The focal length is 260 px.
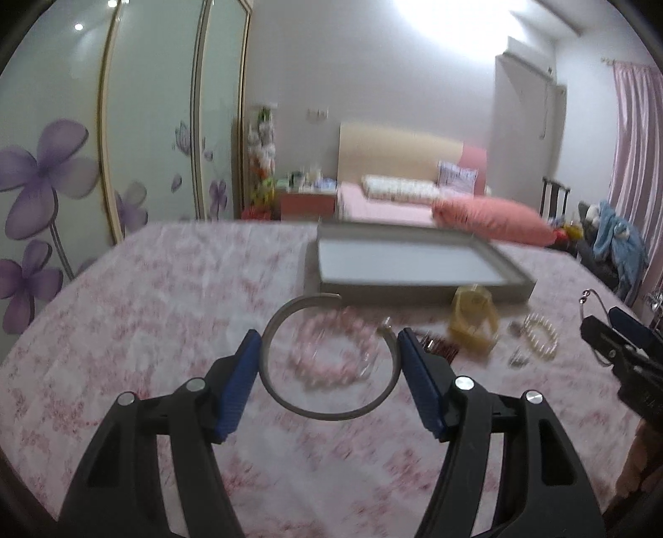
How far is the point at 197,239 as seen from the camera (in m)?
0.43

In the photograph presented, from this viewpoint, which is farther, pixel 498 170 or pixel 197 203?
pixel 498 170

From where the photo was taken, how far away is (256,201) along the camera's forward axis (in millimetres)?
2092

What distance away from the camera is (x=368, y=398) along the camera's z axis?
0.19 m

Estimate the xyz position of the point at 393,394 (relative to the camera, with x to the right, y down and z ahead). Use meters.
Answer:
(0.051, 0.104, 0.191)

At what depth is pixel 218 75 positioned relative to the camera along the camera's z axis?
1.29m

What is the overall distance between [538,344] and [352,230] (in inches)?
13.89

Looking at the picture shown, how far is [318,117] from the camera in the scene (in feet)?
6.46

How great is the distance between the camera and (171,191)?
1.12m

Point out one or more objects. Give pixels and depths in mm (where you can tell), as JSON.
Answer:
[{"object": "grey jewelry tray", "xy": [414, 288], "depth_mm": 282}, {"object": "pink bead bracelet", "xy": [332, 353]}, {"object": "yellow watch", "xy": [474, 323]}, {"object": "dark red bead bracelet", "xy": [441, 346]}, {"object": "pearl bracelet", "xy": [540, 340]}, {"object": "grey open cuff bangle", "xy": [326, 413]}]

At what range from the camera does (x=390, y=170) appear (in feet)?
7.00

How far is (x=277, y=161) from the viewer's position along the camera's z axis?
2144 mm

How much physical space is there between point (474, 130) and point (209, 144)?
235.7 cm

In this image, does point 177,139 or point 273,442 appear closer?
point 273,442

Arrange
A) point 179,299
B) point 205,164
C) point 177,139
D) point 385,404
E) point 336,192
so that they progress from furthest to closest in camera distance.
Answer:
point 336,192, point 205,164, point 177,139, point 179,299, point 385,404

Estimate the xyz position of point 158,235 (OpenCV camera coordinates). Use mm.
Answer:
(-358, -70, 442)

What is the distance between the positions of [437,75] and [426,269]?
2417 mm

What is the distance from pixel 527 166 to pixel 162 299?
3288 mm
